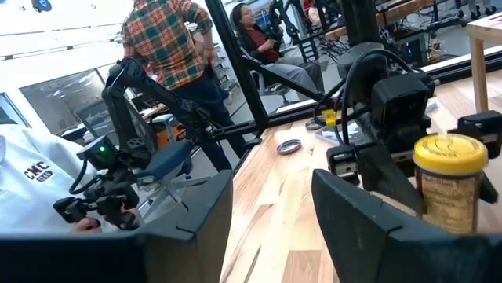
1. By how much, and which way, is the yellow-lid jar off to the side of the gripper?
The left/right gap between the gripper fingers and the yellow-lid jar measures 14.9 centimetres to the right.
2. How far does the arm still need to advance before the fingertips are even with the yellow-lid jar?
Only counting the approach direction, the yellow-lid jar is forward of the fingertip plane by 8.1 centimetres.
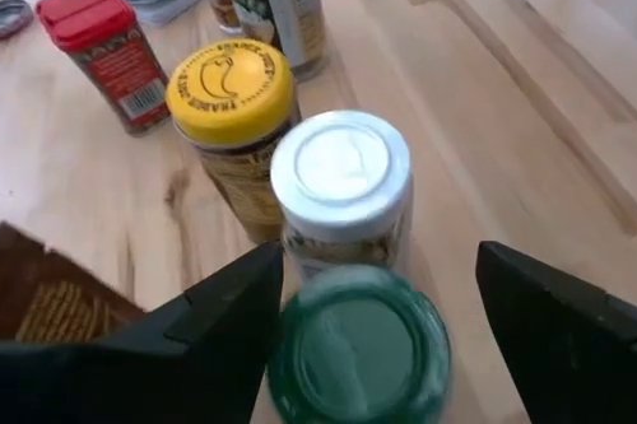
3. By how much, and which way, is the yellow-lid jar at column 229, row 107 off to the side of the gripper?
The left/right gap between the gripper fingers and the yellow-lid jar at column 229, row 107 measures 5.2 centimetres to the left.
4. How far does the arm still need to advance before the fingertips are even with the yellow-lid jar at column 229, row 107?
Only counting the approach direction, the yellow-lid jar at column 229, row 107 is forward of the fingertip plane by 5.5 centimetres.
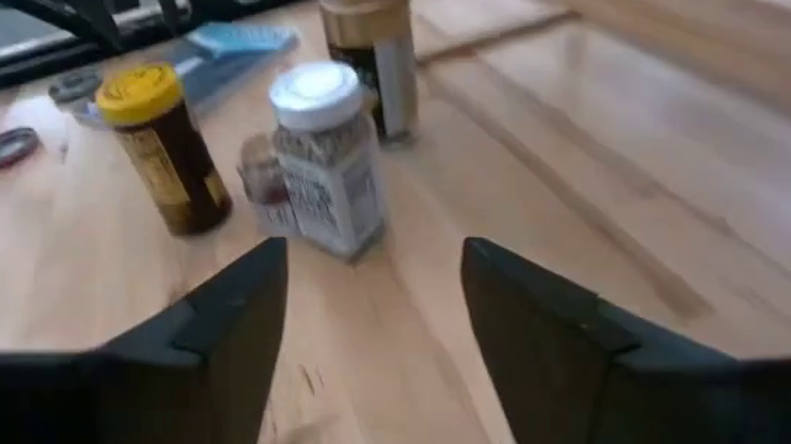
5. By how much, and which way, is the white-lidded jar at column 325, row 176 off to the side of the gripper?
The left/right gap between the gripper fingers and the white-lidded jar at column 325, row 176 measures 1.6 centimetres to the left.
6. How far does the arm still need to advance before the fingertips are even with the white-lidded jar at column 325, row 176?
Only counting the approach direction, the white-lidded jar at column 325, row 176 is forward of the fingertip plane by 13.0 centimetres.
